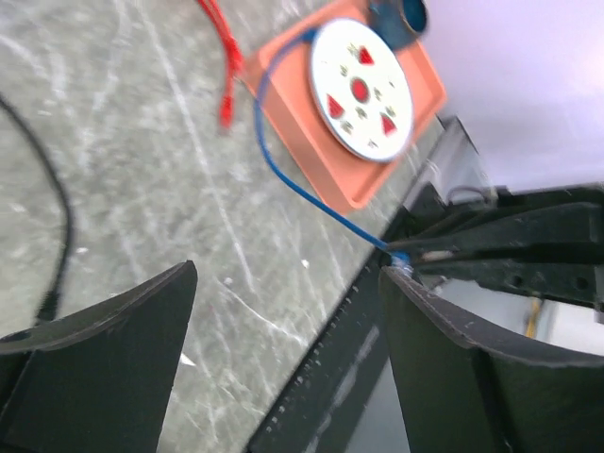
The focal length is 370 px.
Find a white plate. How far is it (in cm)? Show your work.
Location: (361, 93)
Edges: (327, 23), (394, 157)
Apparent span = √((394 - 327)² + (157 - 23)²) = 150 px
Physical span ≈ 20.3 cm
Depth = focal length · physical span / apparent span = 370 · 20.3 / 150 = 50.1 cm
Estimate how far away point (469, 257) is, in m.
0.239
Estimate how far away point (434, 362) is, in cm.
8.7
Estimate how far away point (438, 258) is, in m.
0.248
